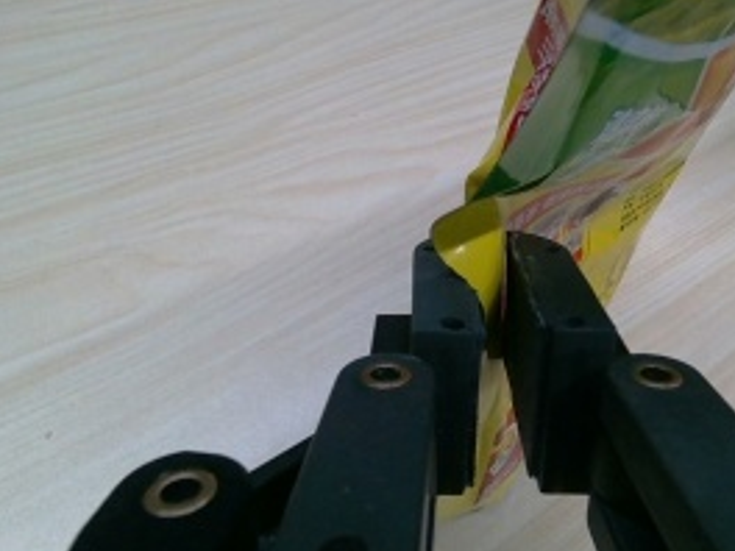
1. how far away is the surface at <79, 254> from the surface at <457, 474>
Give it in cm.
17.7 cm
2. How far does the surface at <59, 329> sit from the surface at <416, 171>? Give it in cm.
14.1 cm
3. Camera-to-surface at <457, 474> range? Give it in cm.
8.0 cm
4. please estimate depth for the surface at <293, 282>
Give it in cm.
21.3 cm
5. Find which of the surface at <171, 232> and the surface at <410, 68> lies farther from the camera.
the surface at <410, 68>
6. What's the camera depth reading for the surface at <79, 254>? Give it in cm.
21.6 cm
7. Depth of the surface at <416, 171> from the viewer? Give it in cm.
25.3 cm
8. How far back from the lens is the surface at <59, 329>? Give it in cm.
19.6 cm
